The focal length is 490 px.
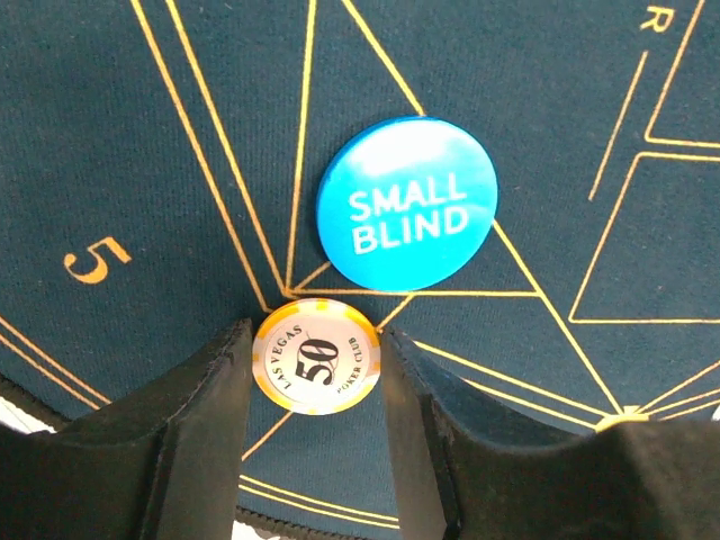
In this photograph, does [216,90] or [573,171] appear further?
[573,171]

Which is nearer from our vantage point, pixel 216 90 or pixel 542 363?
pixel 216 90

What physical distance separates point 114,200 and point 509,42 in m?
0.107

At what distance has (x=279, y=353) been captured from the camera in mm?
143

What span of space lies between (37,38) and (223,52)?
4.0 centimetres

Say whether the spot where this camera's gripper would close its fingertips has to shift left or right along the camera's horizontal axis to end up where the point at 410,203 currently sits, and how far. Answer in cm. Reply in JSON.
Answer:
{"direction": "right", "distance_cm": 2.7}

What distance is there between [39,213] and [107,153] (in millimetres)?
24

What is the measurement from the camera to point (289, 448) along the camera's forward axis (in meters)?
0.175

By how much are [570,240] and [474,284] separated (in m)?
0.033

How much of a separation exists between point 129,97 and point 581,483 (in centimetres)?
11.5

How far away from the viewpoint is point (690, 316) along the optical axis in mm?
186

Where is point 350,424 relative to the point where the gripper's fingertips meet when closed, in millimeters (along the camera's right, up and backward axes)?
(10, -37, -27)

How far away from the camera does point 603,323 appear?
0.585ft

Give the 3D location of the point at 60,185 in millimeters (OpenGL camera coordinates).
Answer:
(-74, 21, -115)

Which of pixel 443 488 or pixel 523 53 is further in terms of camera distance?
pixel 523 53

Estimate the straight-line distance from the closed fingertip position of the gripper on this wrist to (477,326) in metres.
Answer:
0.056

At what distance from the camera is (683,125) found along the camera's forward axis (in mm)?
146

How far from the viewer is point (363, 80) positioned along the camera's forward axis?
0.120 metres

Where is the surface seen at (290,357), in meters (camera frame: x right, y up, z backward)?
(-0.021, -0.026, -0.144)

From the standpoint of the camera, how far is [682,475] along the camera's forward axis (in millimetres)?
33

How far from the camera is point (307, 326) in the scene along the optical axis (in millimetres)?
142

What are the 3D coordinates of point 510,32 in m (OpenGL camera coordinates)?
(0.037, 0.058, -0.122)

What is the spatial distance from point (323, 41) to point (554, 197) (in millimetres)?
81

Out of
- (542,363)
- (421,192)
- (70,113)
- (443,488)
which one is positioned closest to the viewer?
(443,488)

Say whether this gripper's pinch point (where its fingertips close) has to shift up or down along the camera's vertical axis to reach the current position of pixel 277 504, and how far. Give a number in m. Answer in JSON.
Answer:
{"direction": "down", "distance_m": 0.074}

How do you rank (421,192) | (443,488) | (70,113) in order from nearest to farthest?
1. (443,488)
2. (70,113)
3. (421,192)

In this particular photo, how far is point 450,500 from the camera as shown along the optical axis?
63 millimetres
